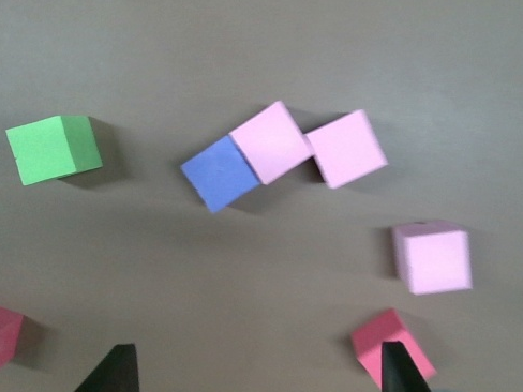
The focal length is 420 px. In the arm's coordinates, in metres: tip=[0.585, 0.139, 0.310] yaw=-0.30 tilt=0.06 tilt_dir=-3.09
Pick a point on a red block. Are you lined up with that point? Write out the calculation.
Red block: at (379, 330)
Going straight down, the gripper lands at: (291, 211)
Error right in the image ≈ 0.099 m
Error up in the image ≈ -0.131 m
Image right, in the arm's axes = (cos(yaw), sin(yaw)) = (cos(-0.30), sin(-0.30)) = (0.955, -0.296)
Image up, in the arm's axes = (-sin(yaw), cos(yaw)) = (0.296, 0.955)
Move = error right * image right + error up * image up = 0.099 * (0.955, -0.296) + (-0.131) * (0.296, 0.955) = (0.056, -0.154) m
Target = tip + move = (0.585, 0.139) + (0.056, -0.154) = (0.641, -0.015) m
Distance to move = sqrt(0.056^2 + (-0.154)^2) = 0.164 m
Lined up (within 0.02 m)? 0.164 >= 0.02, so no
